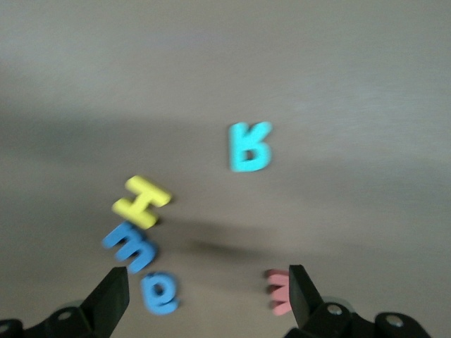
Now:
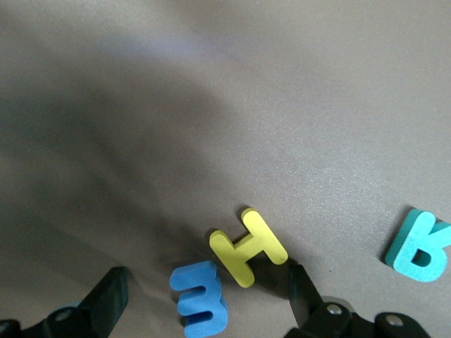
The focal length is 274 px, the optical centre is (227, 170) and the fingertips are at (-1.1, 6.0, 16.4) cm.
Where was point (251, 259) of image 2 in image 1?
[147, 207]
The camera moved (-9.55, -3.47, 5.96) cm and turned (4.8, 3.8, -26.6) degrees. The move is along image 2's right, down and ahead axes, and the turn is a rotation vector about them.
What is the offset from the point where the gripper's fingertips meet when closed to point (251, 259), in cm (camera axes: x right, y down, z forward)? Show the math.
In image 1: (147, 207)
Lens distortion: small
With the camera's turn undone = (147, 207) rotated by (-4.8, -3.8, 26.6) degrees = (113, 185)
Shift in x = 113 − 251 = -138 px
Pixels from centre = 113 − 227 = -114 px
Depth = (focal length × move right − pixels from centre × move ahead) / shift = (274 × (-9.55) − (-114) × 5.96) / (-138) = (-2616.7 − (-679.44)) / (-138) = -1937.26 / (-138) = 14.0 cm
Right of the camera = (x − centre x) × depth / focal length = (251 − 227) × 14.0 / 274 = 1.2 cm
Down from the camera = (y − centre y) × depth / focal length = (259 − 170) × 14.0 / 274 = 4.5 cm
Offset = (right, down, depth) − fingertips = (1.2, 4.5, 14.0) − (-1.1, 6.0, 16.4) = (2.3, -1.5, -2.4) cm
Between the fingers? maybe
